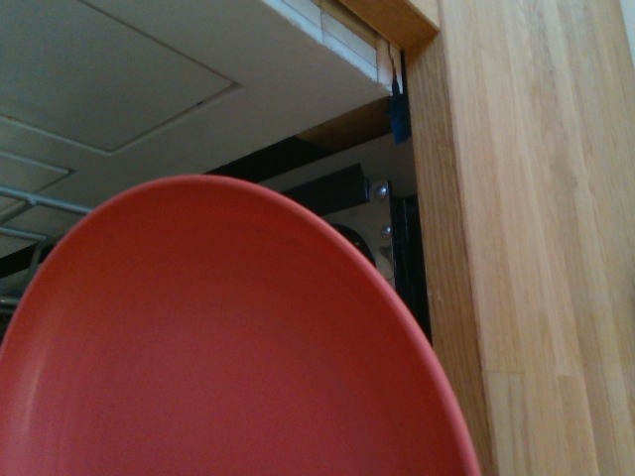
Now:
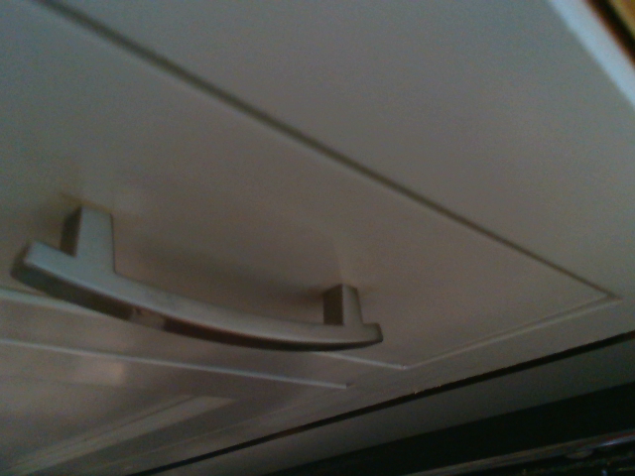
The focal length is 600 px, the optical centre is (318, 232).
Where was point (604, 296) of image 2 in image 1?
[226, 86]
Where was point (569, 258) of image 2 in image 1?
[153, 29]
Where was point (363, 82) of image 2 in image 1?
out of view
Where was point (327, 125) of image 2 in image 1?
out of view
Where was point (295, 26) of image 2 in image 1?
out of view
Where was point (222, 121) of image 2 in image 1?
out of view
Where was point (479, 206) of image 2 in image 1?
out of view
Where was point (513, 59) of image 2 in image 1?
out of view
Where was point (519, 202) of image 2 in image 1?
out of view
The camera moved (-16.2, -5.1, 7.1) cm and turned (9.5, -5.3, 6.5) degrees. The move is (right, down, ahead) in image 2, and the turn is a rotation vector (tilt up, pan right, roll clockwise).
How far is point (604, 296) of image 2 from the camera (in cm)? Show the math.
Match in image 1: (226, 86)
Lens distortion: small
Corrected for the turn = (226, 86) rotated by (-9.5, 5.3, -6.5) degrees = (274, 197)
Parallax in x = 274 - 604 = -330 px
Pixels from centre = 274 - 318 = -44 px
Depth = (focal length · move right - pixels from centre · move ahead) / parallax = (600 · (-16.2) - (-44) · 7.1) / (-330) = (-9720 - (-312.4)) / (-330) = -9407.6 / (-330) = 28.5 cm
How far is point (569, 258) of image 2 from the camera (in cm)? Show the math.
Match in image 1: (153, 29)
Lens distortion: small
Corrected for the turn = (153, 29) rotated by (-9.5, 5.3, -6.5) degrees = (201, 153)
Parallax in x = 201 - 569 = -368 px
Pixels from centre = 201 - 318 = -117 px
Depth = (focal length · move right - pixels from centre · move ahead) / parallax = (600 · (-16.2) - (-117) · 7.1) / (-368) = (-9720 - (-830.7)) / (-368) = -8889.3 / (-368) = 24.2 cm
